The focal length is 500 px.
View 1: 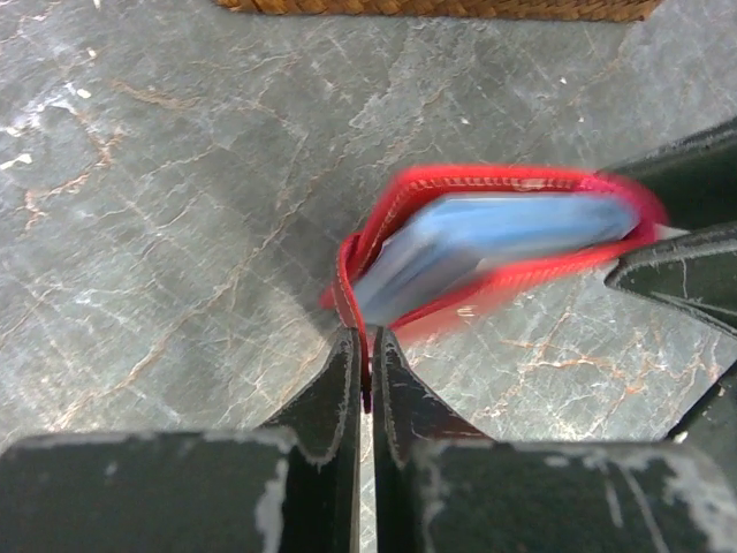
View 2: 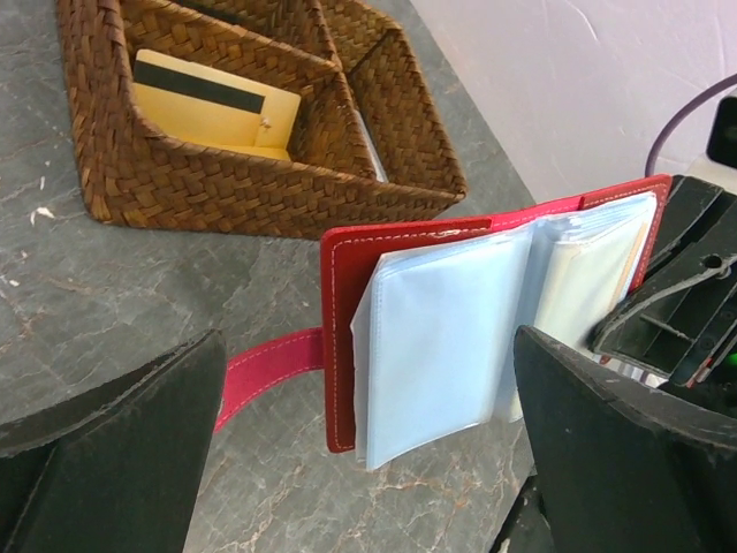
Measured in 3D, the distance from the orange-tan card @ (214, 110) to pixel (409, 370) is 232 millimetres.
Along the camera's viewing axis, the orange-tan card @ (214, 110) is 322 millimetres out.
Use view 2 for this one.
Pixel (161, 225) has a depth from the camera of 287 millimetres.
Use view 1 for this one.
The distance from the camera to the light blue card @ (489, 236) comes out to 131 millimetres.
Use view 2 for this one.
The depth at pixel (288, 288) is 340 millimetres.
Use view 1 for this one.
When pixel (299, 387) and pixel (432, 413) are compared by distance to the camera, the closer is pixel (432, 413).
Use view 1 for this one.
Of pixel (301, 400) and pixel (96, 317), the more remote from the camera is pixel (96, 317).
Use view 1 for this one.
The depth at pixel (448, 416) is 83 millimetres.
